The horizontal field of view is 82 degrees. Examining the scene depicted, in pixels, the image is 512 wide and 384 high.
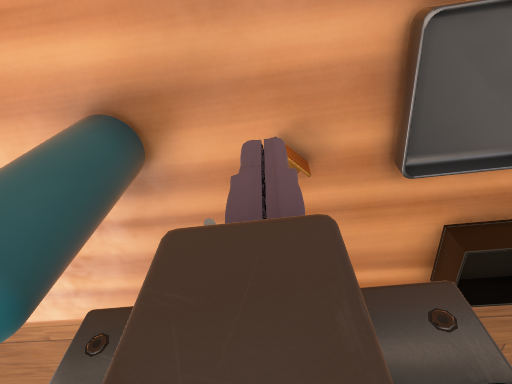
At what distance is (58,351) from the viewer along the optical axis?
71.98 inches

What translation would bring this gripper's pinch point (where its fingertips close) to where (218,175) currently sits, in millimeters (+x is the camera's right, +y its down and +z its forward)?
(-39, 8, 100)

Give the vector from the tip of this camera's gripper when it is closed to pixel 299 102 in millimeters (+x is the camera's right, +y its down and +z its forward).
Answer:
(29, -48, 63)

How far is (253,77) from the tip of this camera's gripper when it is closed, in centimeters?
8.4

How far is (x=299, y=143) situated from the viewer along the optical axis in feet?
0.81

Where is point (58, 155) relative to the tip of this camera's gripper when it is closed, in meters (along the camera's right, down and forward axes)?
(-0.122, 0.001, 0.008)

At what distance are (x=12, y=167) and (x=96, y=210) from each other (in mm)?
47

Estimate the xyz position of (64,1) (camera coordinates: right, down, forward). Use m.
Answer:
(-0.130, -0.129, 0.199)

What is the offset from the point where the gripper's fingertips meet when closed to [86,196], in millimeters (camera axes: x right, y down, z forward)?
(-104, 25, 5)

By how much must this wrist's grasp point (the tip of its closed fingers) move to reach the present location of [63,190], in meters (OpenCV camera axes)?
(-0.110, 0.022, -0.007)

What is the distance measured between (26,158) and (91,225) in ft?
0.17

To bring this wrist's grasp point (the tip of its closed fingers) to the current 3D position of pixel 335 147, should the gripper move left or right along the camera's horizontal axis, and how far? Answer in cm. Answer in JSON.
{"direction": "right", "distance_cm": 6.3}

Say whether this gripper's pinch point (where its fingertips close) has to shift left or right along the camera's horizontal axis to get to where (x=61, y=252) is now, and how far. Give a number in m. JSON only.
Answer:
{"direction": "left", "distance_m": 0.104}

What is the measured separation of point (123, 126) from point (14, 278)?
0.14 m

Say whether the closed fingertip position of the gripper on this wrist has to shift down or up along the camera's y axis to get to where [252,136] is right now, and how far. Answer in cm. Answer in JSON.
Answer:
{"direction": "up", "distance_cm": 2.4}

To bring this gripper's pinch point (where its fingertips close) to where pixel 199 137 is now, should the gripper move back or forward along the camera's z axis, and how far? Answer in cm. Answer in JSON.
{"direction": "forward", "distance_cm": 8.1}

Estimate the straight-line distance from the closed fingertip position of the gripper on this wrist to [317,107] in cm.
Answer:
8.9

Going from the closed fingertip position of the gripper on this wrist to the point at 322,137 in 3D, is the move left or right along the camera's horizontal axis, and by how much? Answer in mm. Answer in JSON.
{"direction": "right", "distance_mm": 51}

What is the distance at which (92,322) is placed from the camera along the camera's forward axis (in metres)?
0.06

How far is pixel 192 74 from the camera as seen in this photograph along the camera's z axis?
0.22 meters
